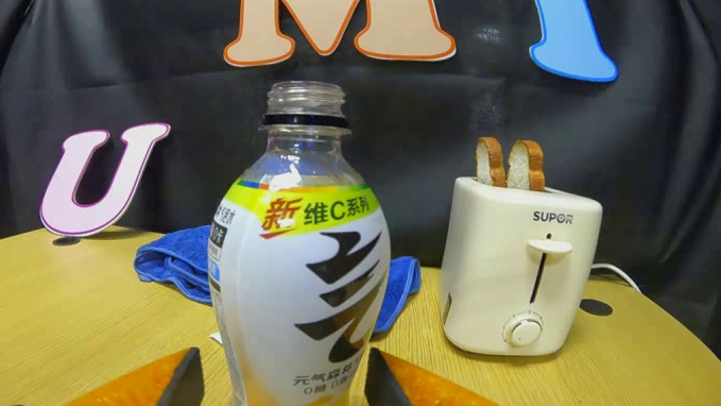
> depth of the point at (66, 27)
about 470 millimeters
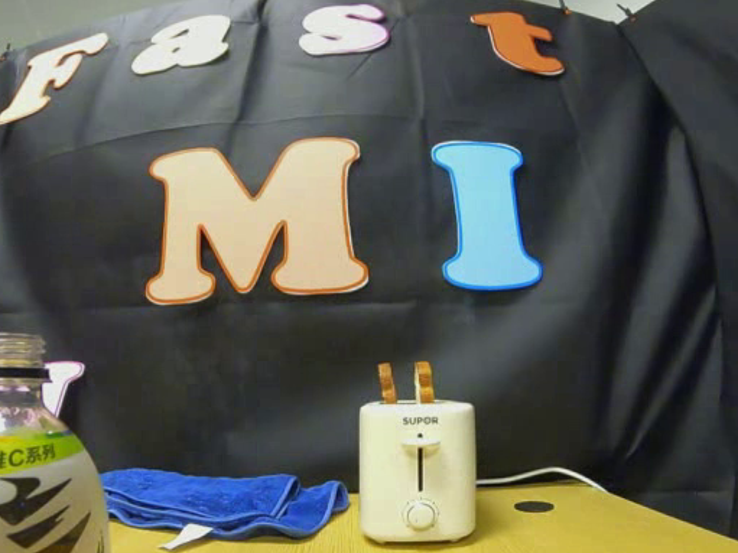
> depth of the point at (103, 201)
about 779 millimeters
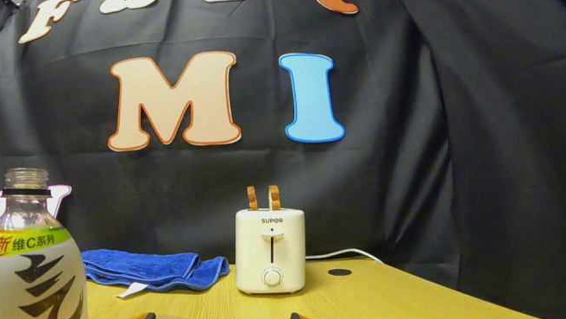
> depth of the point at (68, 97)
about 657 millimeters
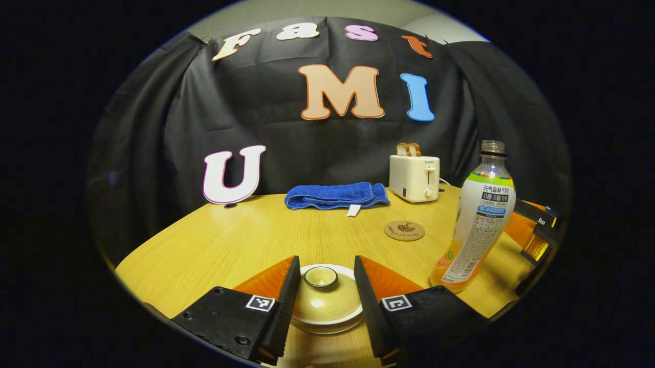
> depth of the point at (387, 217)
about 376 millimeters
